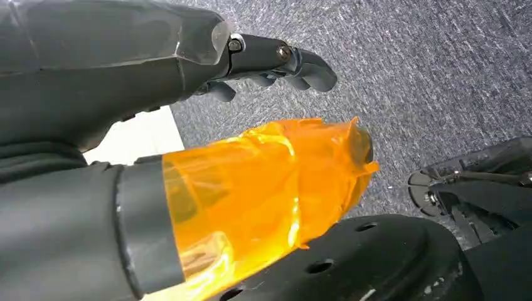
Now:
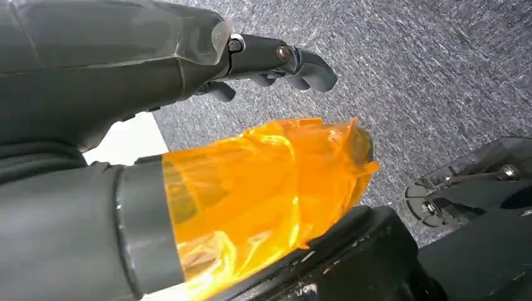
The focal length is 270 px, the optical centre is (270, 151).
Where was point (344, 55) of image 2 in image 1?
[369, 26]
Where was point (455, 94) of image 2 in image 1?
[481, 84]
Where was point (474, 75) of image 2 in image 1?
[507, 66]
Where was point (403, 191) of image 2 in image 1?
[406, 177]
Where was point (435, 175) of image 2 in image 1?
[442, 166]
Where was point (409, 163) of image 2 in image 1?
[417, 151]
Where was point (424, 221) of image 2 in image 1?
[422, 209]
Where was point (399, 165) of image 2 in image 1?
[407, 151]
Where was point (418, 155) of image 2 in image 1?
[429, 144]
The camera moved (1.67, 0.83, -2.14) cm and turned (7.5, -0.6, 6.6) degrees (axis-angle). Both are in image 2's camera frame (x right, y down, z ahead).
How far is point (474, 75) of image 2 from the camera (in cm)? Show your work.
Match in image 1: (507, 66)
Lens distortion: small
Without the rotation = (507, 66) rotated by (-7.5, 0.6, -6.6) degrees = (494, 77)
Disparity in x = 494 − 474 = 20 px
Pixels from centre = 494 − 270 = 224 px
Depth = (focal length × move right − pixels from centre × move ahead) ÷ disparity = (270 × 1.67 − 224 × (-2.14)) ÷ 20 = (450.9 − (-479.36)) ÷ 20 = 930.26 ÷ 20 = 46.5 cm
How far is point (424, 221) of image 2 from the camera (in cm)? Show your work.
Match in image 1: (422, 209)
Lens distortion: small
Without the rotation = (422, 209) rotated by (-7.5, 0.6, -6.6) degrees = (439, 229)
Disparity in x = 439 − 424 = 15 px
Pixels from centre = 439 − 270 = 169 px
Depth = (focal length × move right − pixels from centre × move ahead) ÷ disparity = (270 × 1.67 − 169 × (-2.14)) ÷ 15 = (450.9 − (-361.66)) ÷ 15 = 812.56 ÷ 15 = 54.2 cm
